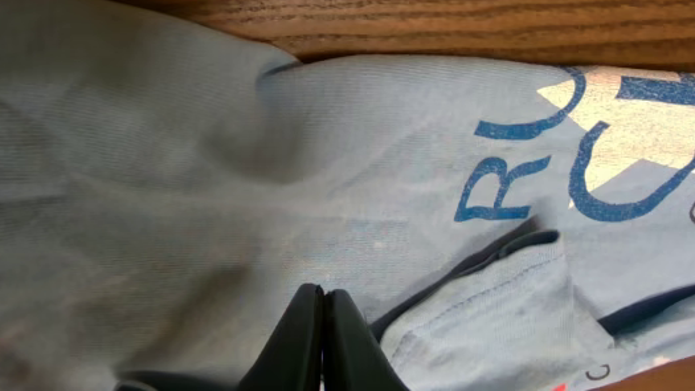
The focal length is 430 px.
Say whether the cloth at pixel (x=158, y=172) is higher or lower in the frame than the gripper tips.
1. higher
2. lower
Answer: 1
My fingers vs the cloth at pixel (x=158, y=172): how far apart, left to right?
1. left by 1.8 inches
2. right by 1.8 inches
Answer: 1
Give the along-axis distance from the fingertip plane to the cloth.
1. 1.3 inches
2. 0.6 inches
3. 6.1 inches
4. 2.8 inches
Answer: 1
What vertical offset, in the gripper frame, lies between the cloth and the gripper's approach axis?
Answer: Up by 0.6 inches.
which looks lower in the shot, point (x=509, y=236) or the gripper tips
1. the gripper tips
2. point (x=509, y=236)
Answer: 1
